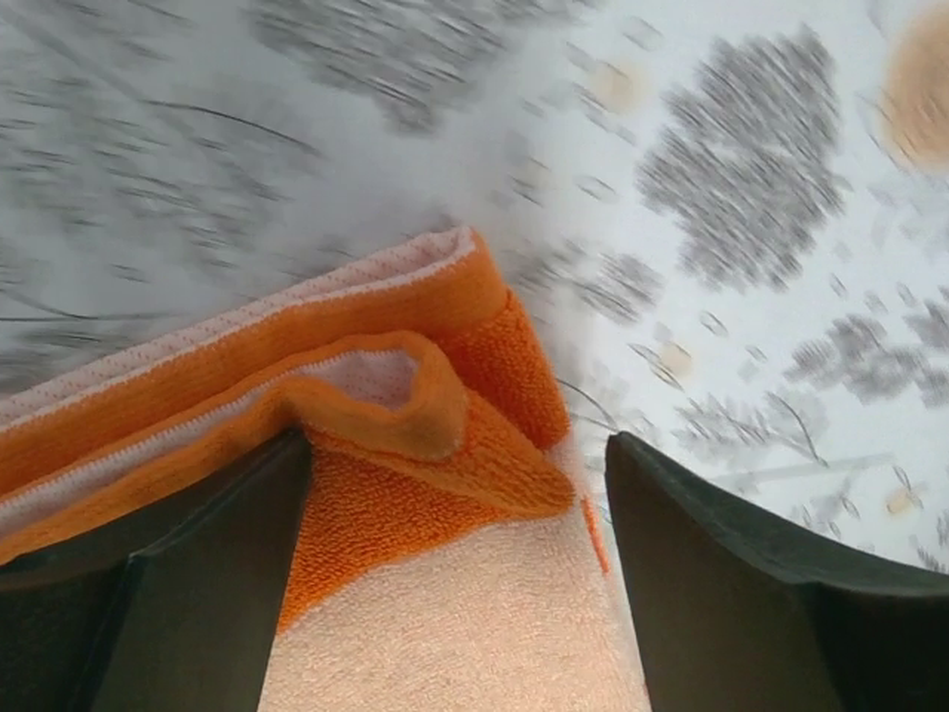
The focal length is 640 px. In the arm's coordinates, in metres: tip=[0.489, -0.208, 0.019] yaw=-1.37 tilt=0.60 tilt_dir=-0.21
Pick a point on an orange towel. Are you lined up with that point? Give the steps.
Orange towel: pixel (450, 614)
Where the gripper would land, going straight down: (457, 445)
Error right in the image ≈ 0.000 m
Error up in the image ≈ -0.058 m
Image right, in the arm's axes = (cos(yaw), sin(yaw)) = (cos(-1.37), sin(-1.37)) = (0.199, -0.980)
Image up, in the arm's axes = (-sin(yaw), cos(yaw)) = (0.980, 0.199)
Move = error right · image right + error up · image up = 0.000 · (0.199, -0.980) + (-0.058) · (0.980, 0.199) = (-0.057, -0.012) m
New position = tip + move = (0.489, -0.208) + (-0.057, -0.012) = (0.432, -0.220) m
Length of the move = √((-0.057)² + (-0.012)²) = 0.058 m
Lined up (within 0.02 m)? 0.058 ≥ 0.02, so no
